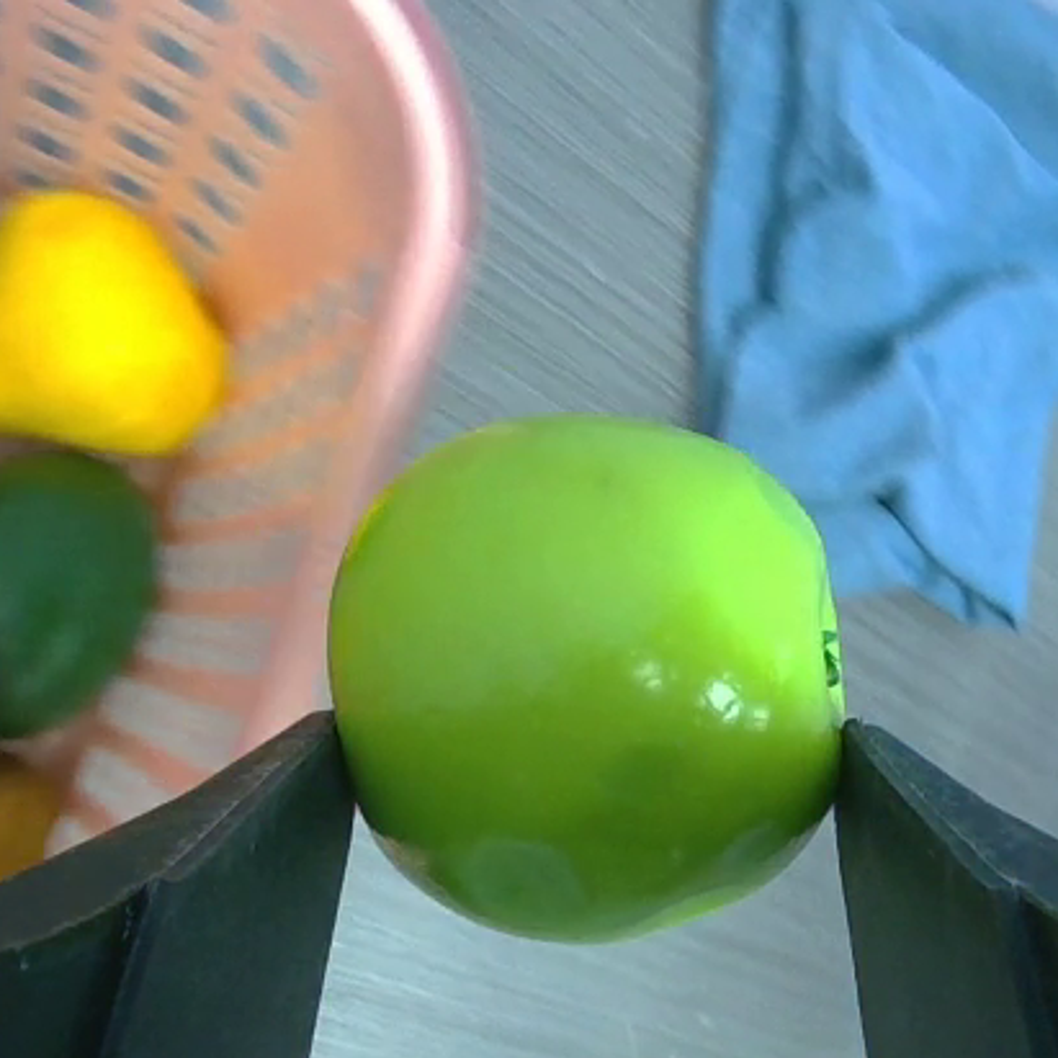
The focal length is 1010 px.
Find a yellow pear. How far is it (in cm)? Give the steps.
Position in the image: (57, 323)
Edges: (45, 442), (82, 192)
Span in pixels = √((82 − 45)² + (442 − 192)²) = 253 px
Physical span ≈ 7.0 cm
Depth = focal length × physical span ÷ span in pixels = 1010 × 7.0 ÷ 253 = 27.9 cm
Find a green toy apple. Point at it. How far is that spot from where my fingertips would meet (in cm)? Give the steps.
Where the fingertips would meet: pixel (585, 736), depth ≈ 14.9 cm
Green toy apple: pixel (588, 673), depth ≈ 11.7 cm
Forward = object depth − fingertip depth = 11.7 − 14.9 = -3.2 cm
Right of the fingertips ≈ 0.1 cm
Down from the fingertips ≈ -1.1 cm
Total distance = √(forward² + right² + down²) = √((-3.2)² + 0.1² + (-1.1)²) = 3.4 cm
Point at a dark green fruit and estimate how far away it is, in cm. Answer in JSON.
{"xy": [34, 583], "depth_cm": 26.2}
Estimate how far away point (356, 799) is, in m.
0.141
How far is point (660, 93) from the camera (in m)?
0.459
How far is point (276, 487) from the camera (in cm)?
25.2
